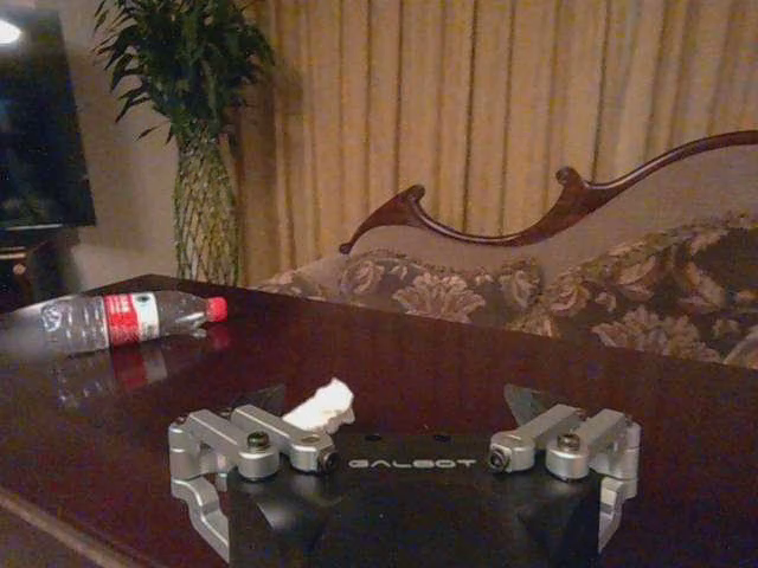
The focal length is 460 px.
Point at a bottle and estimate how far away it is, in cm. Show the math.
Position in the image: (79, 324)
Endpoints: (131, 294), (138, 341)
Span in the image = √((138 − 131)² + (341 − 294)²) = 48 px
Physical span ≈ 5.7 cm
Depth = focal length × physical span / span in the image = 460 × 5.7 / 48 = 54.6 cm
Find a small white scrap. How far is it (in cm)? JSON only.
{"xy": [327, 408], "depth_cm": 34.9}
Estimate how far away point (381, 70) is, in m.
2.311
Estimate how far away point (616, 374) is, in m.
0.481
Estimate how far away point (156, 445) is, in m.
0.379
